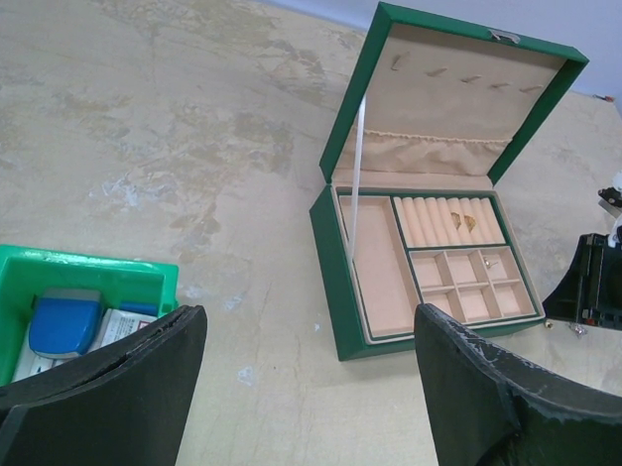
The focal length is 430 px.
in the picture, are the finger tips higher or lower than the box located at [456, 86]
lower

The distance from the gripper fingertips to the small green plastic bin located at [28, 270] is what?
25.8 centimetres

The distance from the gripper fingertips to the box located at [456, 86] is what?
34.0 centimetres

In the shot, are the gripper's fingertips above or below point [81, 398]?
above

